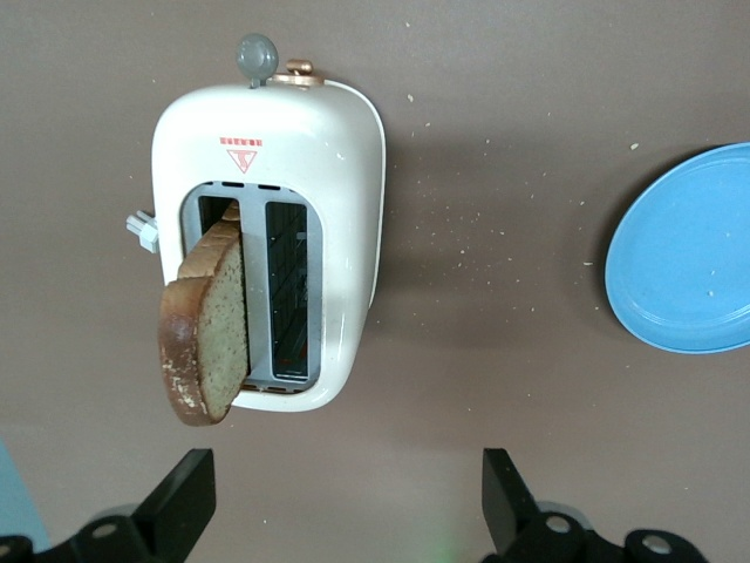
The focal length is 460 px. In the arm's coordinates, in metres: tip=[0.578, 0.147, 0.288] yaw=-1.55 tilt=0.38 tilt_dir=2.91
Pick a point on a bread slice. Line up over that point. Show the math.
Bread slice: pixel (211, 323)
Going straight down, the gripper lands at: (397, 214)
Gap right in the image ≈ -0.088 m
Gap up in the image ≈ 0.003 m
Image right, in the arm's axes = (cos(yaw), sin(yaw)) = (cos(-1.55), sin(-1.55)) = (0.021, -1.000)
Image up, in the arm's axes = (-sin(yaw), cos(yaw)) = (1.000, 0.021)
Move = gap right × image right + gap up × image up = -0.088 × (0.021, -1.000) + 0.003 × (1.000, 0.021) = (0.001, 0.088) m
New position = tip + move = (0.578, 0.147) + (0.001, 0.088) = (0.579, 0.235) m
Length of the move = √(0.001² + 0.088²) = 0.088 m
Already lined up (within 0.02 m)? 0.088 ≥ 0.02, so no
